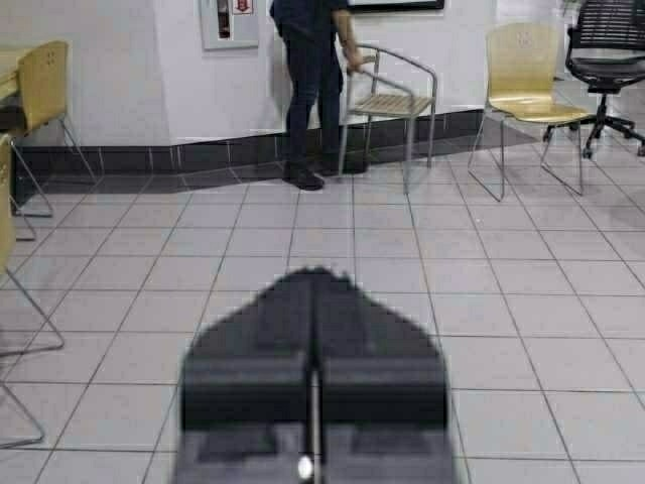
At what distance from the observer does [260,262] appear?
257.6 cm

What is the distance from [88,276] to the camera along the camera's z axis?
98.28 inches

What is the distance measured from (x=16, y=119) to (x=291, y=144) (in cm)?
119.0

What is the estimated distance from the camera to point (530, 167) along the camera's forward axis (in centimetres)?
339.7

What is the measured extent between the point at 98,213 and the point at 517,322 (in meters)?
1.836

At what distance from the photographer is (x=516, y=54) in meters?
3.123

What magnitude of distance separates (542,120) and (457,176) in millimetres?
512

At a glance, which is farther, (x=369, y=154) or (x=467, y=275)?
(x=369, y=154)

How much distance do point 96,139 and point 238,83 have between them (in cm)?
72.7

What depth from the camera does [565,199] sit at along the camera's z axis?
307.1 cm

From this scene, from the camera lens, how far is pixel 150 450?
1.745 meters

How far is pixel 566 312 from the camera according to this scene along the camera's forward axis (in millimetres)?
2274

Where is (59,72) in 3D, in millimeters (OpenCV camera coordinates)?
(-1152, -828, 2920)

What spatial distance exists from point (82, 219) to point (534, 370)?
6.461 feet

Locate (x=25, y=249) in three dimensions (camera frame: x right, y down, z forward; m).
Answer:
(-1.194, -0.048, 2.679)

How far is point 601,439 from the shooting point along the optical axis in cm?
175.9

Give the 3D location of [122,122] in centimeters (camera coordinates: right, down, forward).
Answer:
(-94.6, -65.4, 314.4)

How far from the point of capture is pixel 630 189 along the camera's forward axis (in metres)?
3.173

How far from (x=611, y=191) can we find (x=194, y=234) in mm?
1945

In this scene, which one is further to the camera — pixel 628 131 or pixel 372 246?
pixel 628 131
